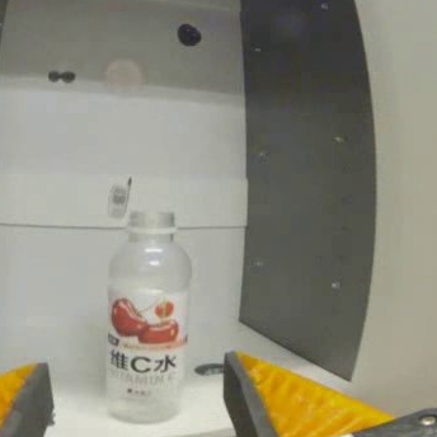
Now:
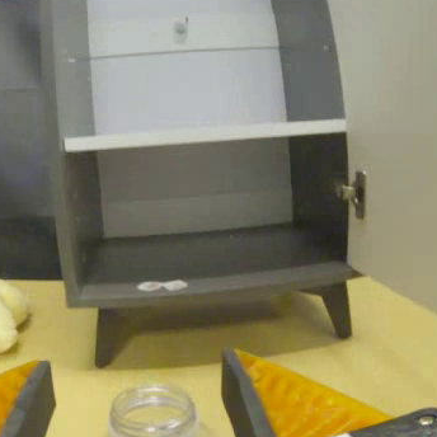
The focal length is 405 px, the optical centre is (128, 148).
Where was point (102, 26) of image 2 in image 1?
[7, 175]
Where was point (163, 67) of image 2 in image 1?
[85, 247]
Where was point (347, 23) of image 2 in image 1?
[401, 292]
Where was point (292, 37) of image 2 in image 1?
[275, 227]
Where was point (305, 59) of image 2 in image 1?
[291, 269]
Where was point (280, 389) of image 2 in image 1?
on the gripper
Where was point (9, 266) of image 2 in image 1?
out of view
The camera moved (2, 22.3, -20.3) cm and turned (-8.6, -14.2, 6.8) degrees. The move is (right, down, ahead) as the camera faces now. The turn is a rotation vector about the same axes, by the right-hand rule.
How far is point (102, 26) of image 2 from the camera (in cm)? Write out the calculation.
Same point in image 1: (7, 175)
Lens distortion: too large to triangulate
Depth by eye ≈ 69.8 cm
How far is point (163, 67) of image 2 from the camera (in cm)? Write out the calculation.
Same point in image 1: (85, 247)
Lens distortion: too large to triangulate
Depth by eye ≈ 70.0 cm
